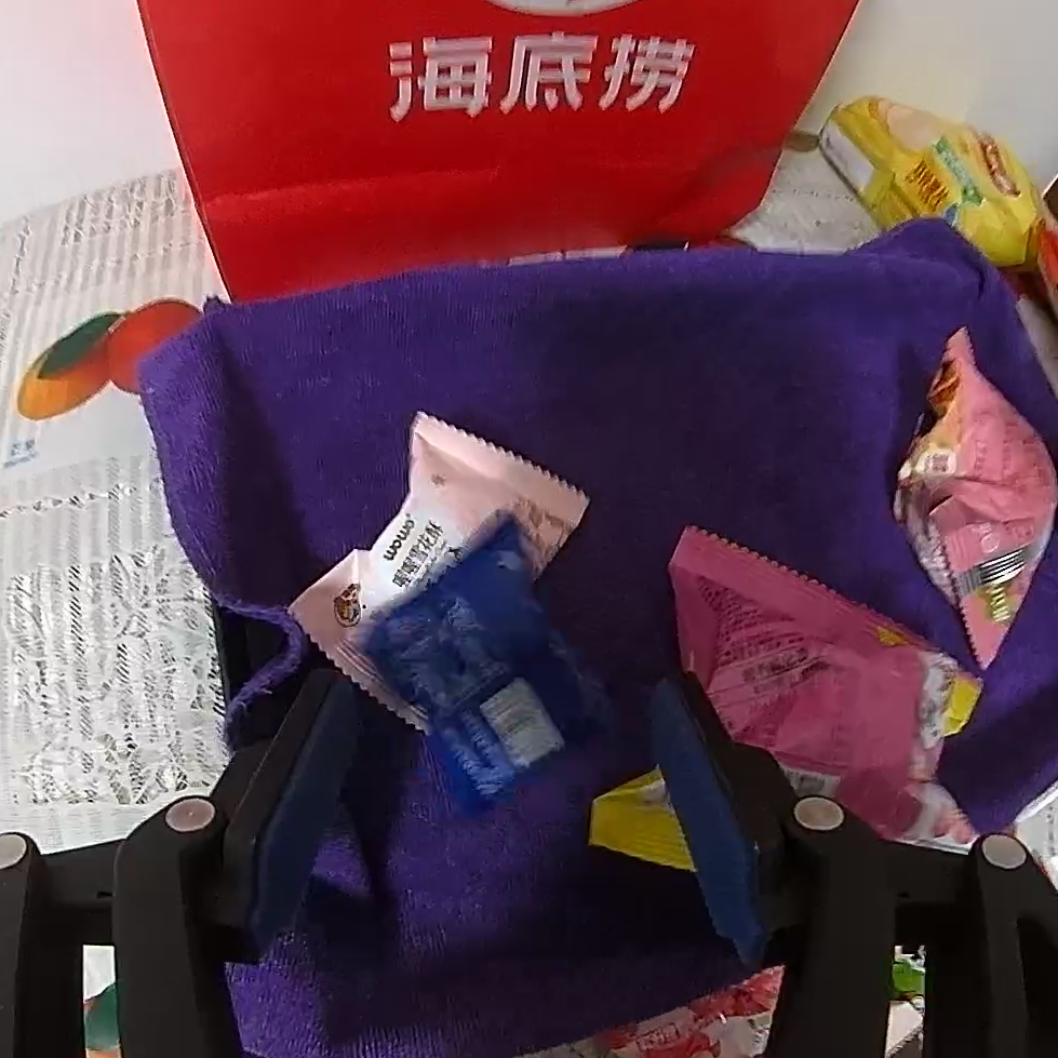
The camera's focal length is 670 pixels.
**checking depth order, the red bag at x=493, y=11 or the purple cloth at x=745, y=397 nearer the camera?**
The red bag.

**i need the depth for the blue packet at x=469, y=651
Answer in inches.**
I'd say 6.1 inches.

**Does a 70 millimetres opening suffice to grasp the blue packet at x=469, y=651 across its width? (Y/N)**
Y

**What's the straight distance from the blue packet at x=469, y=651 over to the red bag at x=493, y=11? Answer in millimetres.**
Somewhere around 171 millimetres.

